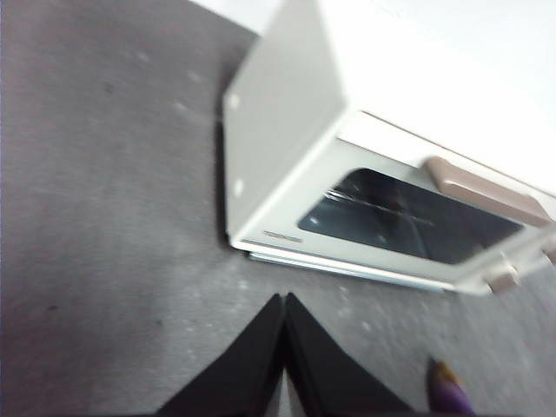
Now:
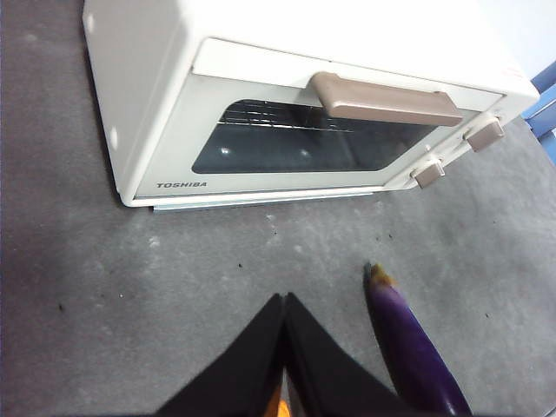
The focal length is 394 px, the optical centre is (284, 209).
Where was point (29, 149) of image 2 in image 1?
[162, 186]
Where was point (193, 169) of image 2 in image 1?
[298, 224]
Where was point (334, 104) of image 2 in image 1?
[445, 181]
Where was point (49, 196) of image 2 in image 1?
[169, 226]
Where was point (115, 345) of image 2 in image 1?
[197, 369]
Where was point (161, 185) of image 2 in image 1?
[266, 233]
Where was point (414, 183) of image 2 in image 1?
[485, 288]
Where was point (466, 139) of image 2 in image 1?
[545, 252]
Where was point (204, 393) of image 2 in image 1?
on the gripper
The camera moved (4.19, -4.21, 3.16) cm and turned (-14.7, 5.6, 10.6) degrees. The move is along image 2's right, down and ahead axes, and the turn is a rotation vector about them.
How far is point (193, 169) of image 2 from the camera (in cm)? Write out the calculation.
In image 1: (298, 224)
Lens distortion: small
Corrected for the turn = (298, 224) rotated by (14.7, -5.6, -10.6) degrees = (252, 123)
Disparity in x = 252 - 193 = 59 px
Pixels from centre = 252 - 284 = -32 px
Depth = (focal length * move right - pixels from centre * move ahead) / disparity = (394 * 4.19 - (-32) * 3.16) / 59 = (1650.86 - (-101.12)) / 59 = 1751.98 / 59 = 29.7 cm
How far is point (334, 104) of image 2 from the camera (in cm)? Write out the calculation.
In image 1: (445, 181)
Lens distortion: small
Corrected for the turn = (445, 181) rotated by (14.7, -5.6, -10.6) degrees = (393, 51)
Disparity in x = 393 - 334 = 59 px
Pixels from centre = 393 - 284 = 109 px
Depth = (focal length * move right - pixels from centre * move ahead) / disparity = (394 * 4.19 - 109 * 3.16) / 59 = (1650.86 - 344.44) / 59 = 1306.42 / 59 = 22.1 cm
